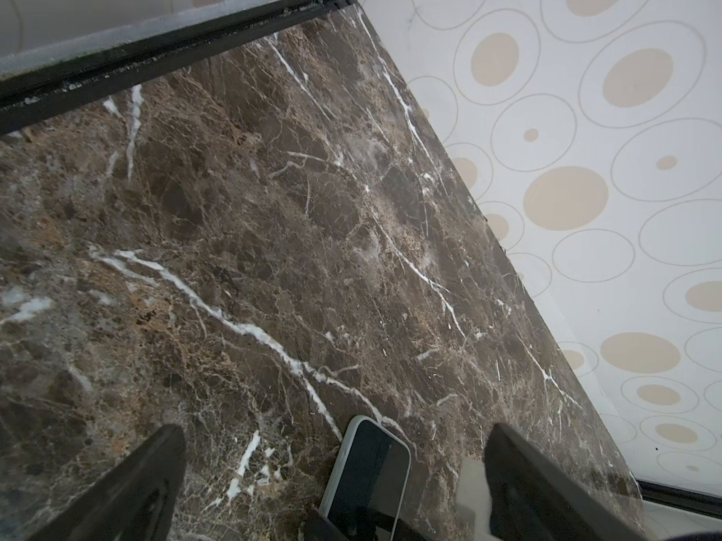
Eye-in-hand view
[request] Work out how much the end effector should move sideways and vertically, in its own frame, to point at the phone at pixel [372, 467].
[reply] Right: 0.032 m / down: 0.162 m
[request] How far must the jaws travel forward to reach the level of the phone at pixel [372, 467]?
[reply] 0.092 m
